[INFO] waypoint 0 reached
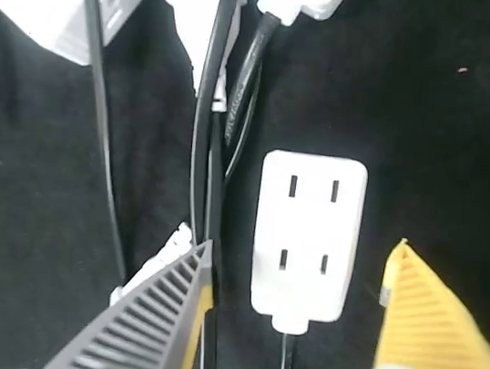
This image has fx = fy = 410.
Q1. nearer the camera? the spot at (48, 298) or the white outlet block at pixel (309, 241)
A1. The white outlet block at pixel (309, 241) is nearer.

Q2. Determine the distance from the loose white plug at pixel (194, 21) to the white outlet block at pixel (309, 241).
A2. My estimate is 7.5 cm.

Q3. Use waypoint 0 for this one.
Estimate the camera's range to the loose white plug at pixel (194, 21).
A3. It's about 12.7 cm away.

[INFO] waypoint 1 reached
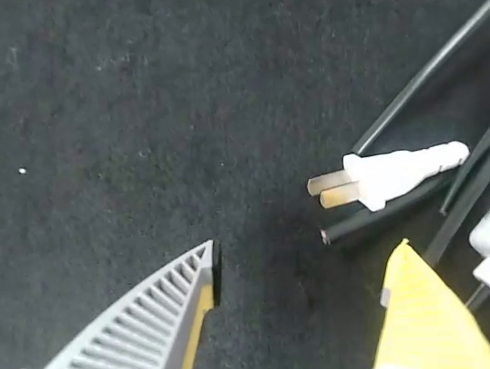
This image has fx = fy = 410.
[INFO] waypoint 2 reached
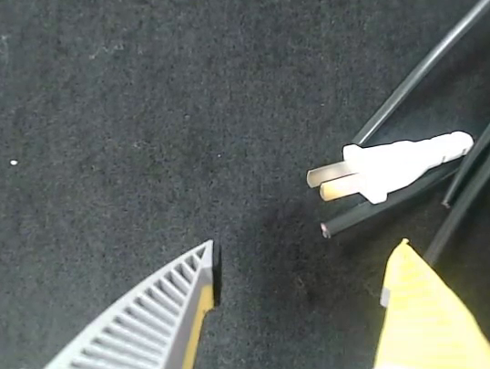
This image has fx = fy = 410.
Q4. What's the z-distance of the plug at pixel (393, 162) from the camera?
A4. Maybe 13.1 cm.

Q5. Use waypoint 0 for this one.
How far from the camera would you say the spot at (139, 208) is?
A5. Roughly 14.7 cm.

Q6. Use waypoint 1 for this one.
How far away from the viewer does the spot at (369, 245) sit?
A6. About 14.8 cm from the camera.

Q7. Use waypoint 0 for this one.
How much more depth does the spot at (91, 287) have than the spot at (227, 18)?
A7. It's 2.8 cm farther away.

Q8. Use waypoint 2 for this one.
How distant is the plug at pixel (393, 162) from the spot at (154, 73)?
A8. My estimate is 9.0 cm.

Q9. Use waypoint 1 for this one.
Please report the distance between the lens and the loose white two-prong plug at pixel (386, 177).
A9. It's roughly 13.4 cm from the lens.

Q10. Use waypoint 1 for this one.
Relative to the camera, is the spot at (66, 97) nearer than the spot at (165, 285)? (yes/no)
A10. no

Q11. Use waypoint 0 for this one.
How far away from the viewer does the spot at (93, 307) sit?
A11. 15.2 cm or so.

